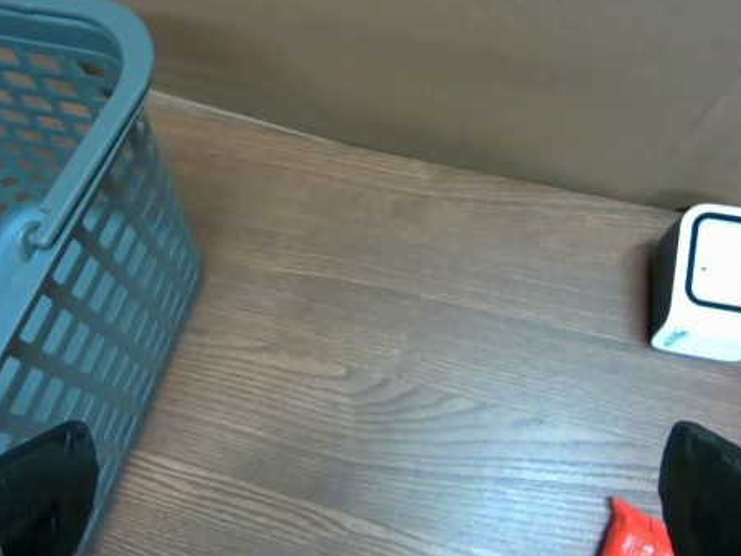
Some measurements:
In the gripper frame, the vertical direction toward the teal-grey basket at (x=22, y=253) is down.
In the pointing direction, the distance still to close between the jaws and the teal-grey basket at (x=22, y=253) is 179 millimetres.
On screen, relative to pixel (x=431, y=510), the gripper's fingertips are higher.
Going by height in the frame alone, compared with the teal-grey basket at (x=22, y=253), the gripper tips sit lower.
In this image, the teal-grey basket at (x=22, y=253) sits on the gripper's left.
